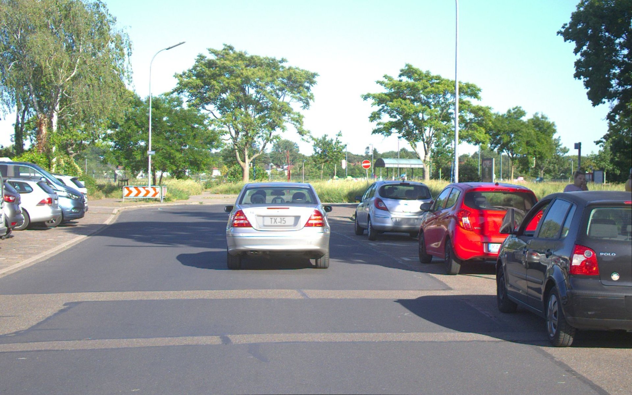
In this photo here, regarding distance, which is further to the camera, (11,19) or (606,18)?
(11,19)

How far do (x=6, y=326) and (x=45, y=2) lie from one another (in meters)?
54.9

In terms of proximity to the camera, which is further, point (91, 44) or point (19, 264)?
point (91, 44)

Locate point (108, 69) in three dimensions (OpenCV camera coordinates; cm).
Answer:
(-1143, -682, 6266)

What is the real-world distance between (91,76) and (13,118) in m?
8.02

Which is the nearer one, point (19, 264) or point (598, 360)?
point (598, 360)

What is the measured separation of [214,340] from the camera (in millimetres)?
10981

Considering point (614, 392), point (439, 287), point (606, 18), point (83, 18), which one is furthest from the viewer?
point (83, 18)

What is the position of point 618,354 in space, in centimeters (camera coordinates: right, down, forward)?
(281, 147, 1037)

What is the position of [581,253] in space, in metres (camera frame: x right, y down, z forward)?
(2.42, 0.54, 10.19)

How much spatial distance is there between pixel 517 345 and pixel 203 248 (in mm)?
14505

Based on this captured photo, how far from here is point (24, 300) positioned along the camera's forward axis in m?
14.6

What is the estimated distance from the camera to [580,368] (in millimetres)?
9586

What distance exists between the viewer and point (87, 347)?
10.5 m

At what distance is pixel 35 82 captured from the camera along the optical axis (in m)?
69.2

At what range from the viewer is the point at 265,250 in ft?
56.8

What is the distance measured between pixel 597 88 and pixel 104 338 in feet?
147

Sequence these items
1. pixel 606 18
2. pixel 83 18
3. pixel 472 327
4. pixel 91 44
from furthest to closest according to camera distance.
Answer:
pixel 83 18
pixel 91 44
pixel 606 18
pixel 472 327

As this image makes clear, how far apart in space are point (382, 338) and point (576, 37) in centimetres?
4375

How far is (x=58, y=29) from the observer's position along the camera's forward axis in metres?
67.5

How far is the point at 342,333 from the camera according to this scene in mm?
11510

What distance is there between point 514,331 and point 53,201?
72.8ft

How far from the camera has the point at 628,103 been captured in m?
56.6
